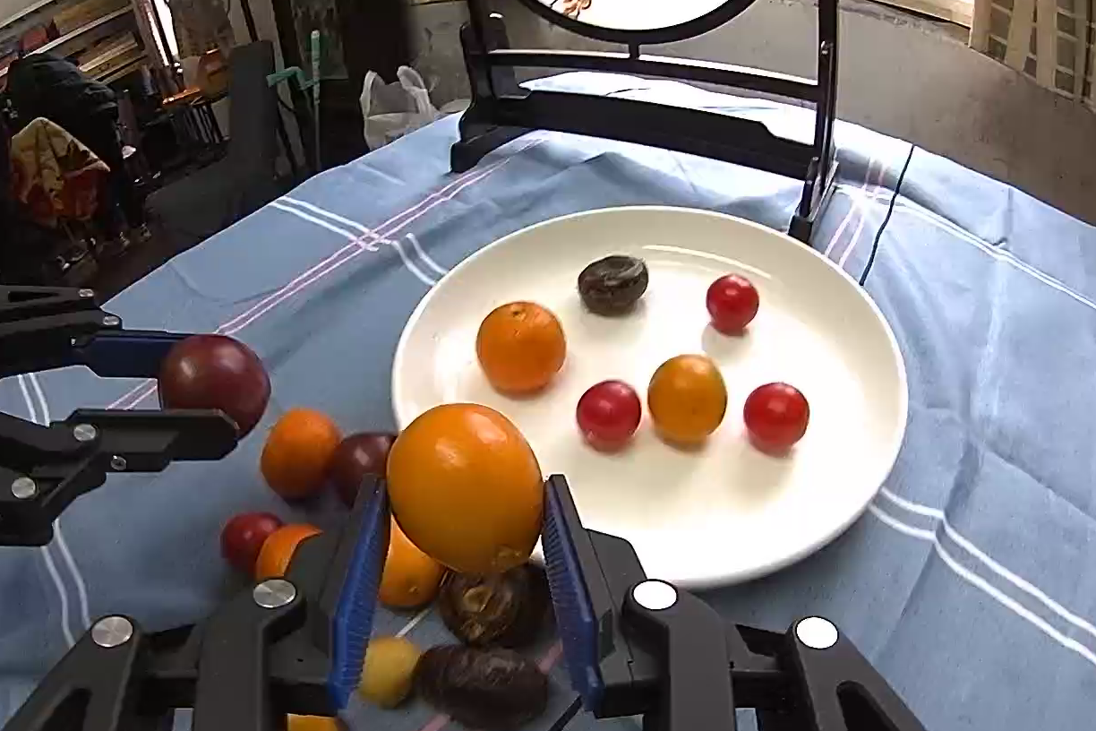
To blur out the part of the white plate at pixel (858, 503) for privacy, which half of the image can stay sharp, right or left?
Left.

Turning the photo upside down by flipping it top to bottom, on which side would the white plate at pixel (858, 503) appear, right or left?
Right.

